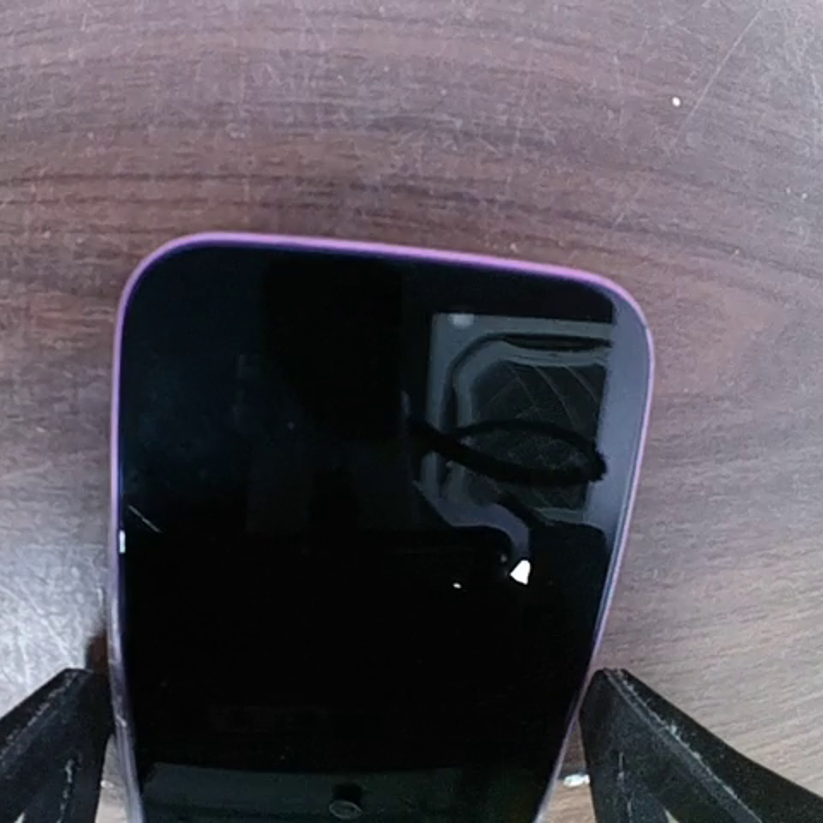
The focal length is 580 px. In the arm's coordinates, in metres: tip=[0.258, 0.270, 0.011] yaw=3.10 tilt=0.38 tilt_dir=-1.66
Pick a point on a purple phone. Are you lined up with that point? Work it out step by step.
Purple phone: at (376, 444)
Going straight down, the gripper lands at: (346, 719)
Error right in the image ~ 0.005 m
Error up in the image ~ 0.049 m
Image right, in the arm's axes = (cos(yaw), sin(yaw)) = (cos(3.10), sin(3.10)) = (-0.999, 0.042)
Image up, in the arm's axes = (-sin(yaw), cos(yaw)) = (-0.042, -0.999)
Move = error right * image right + error up * image up = 0.005 * (-0.999, 0.042) + 0.049 * (-0.042, -0.999) = (-0.007, -0.049) m
Target = tip + move = (0.258, 0.270) + (-0.007, -0.049) = (0.251, 0.221) m
Length of the move = sqrt((-0.007)**2 + (-0.049)**2) = 0.049 m
Lined up (within 0.02 m)? 0.049 >= 0.02, so no
